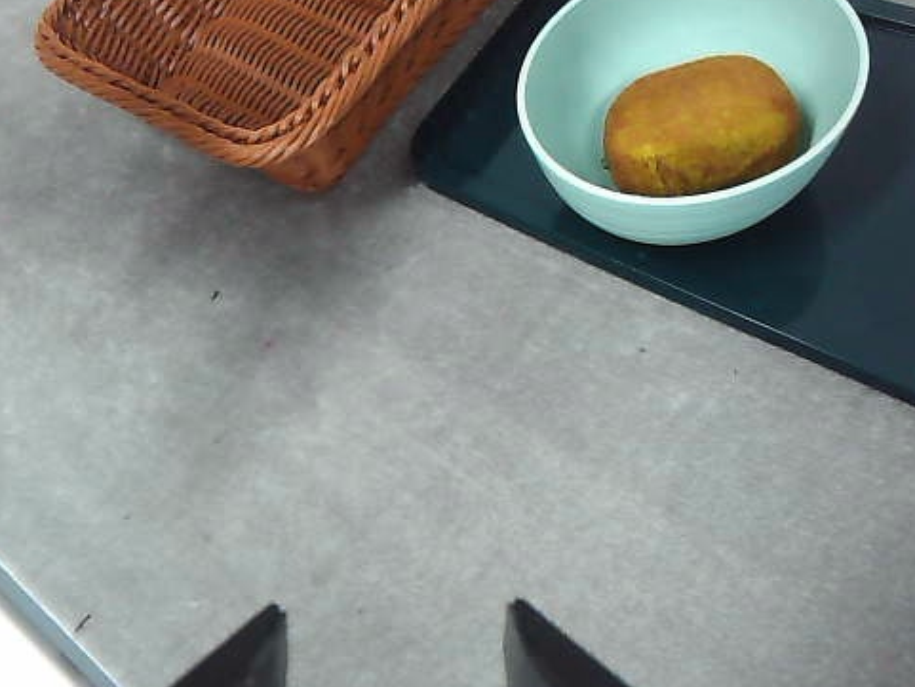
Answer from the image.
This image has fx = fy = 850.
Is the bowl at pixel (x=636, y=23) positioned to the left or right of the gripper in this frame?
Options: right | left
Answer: right
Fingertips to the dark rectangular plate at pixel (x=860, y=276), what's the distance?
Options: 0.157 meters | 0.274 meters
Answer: 0.274 meters
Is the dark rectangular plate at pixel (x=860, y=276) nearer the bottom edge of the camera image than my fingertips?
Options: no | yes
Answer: no
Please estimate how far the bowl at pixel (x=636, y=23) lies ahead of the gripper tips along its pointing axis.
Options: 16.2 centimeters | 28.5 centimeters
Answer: 28.5 centimeters
